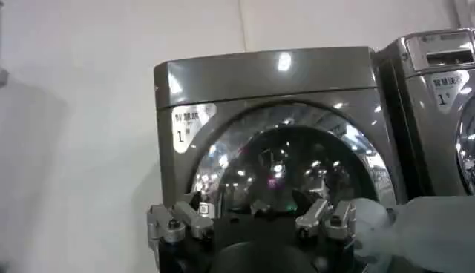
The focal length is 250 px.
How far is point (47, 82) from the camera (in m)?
1.374
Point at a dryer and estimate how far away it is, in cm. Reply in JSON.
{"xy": [272, 125], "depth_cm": 65.1}
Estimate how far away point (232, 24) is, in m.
1.552
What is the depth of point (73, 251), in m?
1.203
